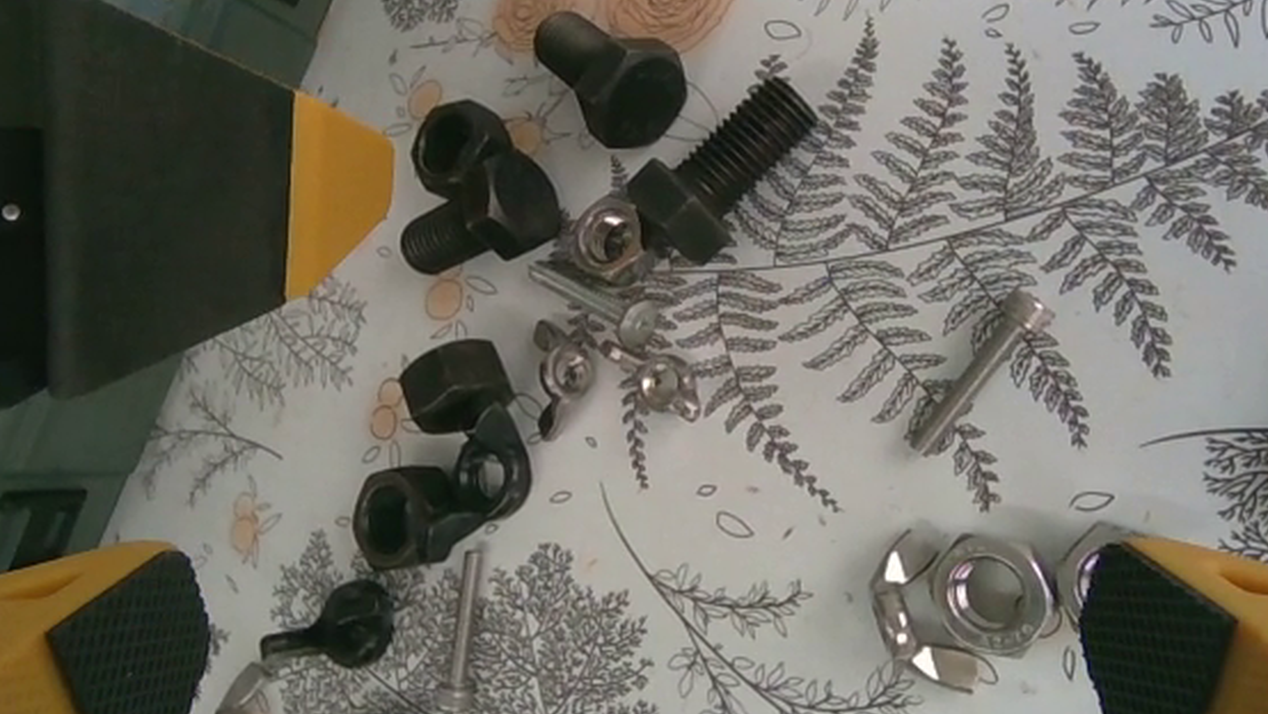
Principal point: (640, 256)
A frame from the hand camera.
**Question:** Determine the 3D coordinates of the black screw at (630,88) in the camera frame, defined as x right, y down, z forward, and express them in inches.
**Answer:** (-0.1, -1.5, 7.8)

